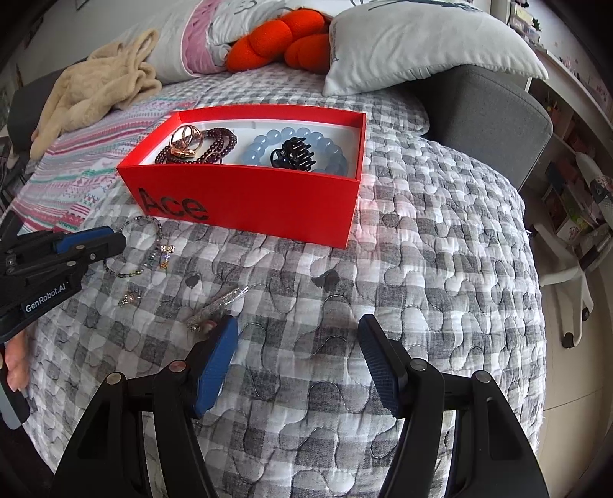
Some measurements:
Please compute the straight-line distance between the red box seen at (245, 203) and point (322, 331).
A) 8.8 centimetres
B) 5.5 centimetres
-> A
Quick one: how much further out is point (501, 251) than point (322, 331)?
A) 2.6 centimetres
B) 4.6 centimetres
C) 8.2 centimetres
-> A
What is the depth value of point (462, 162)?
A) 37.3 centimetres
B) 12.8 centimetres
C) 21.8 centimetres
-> C
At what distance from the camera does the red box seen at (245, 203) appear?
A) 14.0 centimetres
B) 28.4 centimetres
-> A
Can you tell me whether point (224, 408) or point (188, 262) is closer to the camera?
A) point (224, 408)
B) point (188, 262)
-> A
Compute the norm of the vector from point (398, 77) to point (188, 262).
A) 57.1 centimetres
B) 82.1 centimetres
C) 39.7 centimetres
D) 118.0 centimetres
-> C
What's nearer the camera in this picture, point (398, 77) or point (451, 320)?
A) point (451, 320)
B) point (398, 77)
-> A
